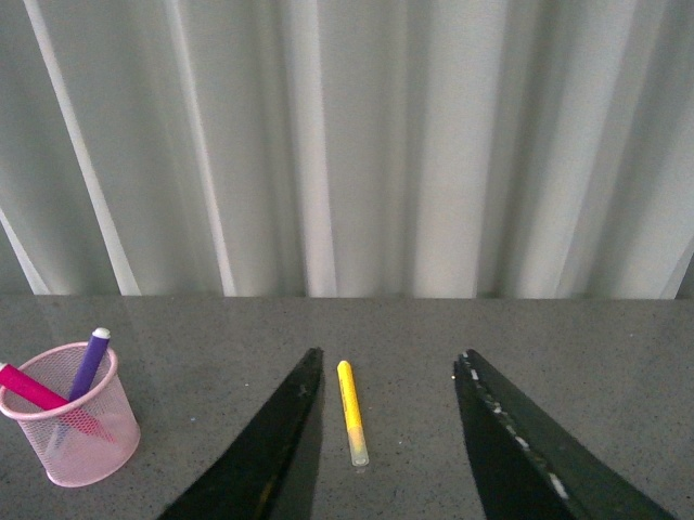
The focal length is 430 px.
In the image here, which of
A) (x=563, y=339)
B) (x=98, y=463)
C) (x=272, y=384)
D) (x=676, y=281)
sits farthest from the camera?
(x=676, y=281)

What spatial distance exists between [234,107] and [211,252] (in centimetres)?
23.1

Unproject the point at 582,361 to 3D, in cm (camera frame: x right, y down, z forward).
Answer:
(28.1, 11.5, 51.3)

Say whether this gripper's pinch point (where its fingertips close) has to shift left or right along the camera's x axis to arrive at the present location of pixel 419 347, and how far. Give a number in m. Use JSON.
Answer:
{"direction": "right", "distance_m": 0.082}

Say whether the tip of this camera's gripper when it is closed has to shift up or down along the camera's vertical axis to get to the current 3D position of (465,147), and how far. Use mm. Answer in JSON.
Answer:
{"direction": "up", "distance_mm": 165}

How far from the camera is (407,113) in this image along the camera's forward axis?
539 mm

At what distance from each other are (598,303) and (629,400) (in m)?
0.19

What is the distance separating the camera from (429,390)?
477 mm

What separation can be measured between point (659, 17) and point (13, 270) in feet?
3.09

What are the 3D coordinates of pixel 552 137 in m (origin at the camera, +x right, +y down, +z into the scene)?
(0.250, -0.157, 0.524)

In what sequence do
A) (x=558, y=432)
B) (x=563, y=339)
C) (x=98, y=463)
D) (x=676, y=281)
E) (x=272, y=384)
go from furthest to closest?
(x=676, y=281) > (x=563, y=339) > (x=272, y=384) > (x=98, y=463) > (x=558, y=432)

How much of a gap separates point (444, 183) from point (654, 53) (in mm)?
280

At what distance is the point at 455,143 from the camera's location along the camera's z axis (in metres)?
0.52

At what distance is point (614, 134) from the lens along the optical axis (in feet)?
1.72

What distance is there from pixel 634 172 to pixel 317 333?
18.78 inches

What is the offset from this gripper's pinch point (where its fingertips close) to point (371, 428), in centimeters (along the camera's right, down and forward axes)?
(1.6, 14.2, 33.4)

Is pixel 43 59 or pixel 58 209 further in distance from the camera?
pixel 58 209

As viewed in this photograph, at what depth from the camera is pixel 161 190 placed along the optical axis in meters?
0.62

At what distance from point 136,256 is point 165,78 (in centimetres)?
25.4

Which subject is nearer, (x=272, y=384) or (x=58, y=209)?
(x=272, y=384)

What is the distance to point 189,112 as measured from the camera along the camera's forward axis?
0.52m

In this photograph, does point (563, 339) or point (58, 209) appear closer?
point (563, 339)

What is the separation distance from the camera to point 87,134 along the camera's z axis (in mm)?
525

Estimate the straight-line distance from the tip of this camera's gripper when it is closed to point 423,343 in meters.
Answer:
0.46

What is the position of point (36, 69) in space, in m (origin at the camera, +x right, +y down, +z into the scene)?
(-0.388, -0.244, 0.533)

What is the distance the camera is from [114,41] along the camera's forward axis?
0.51 m

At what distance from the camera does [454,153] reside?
52.9 centimetres
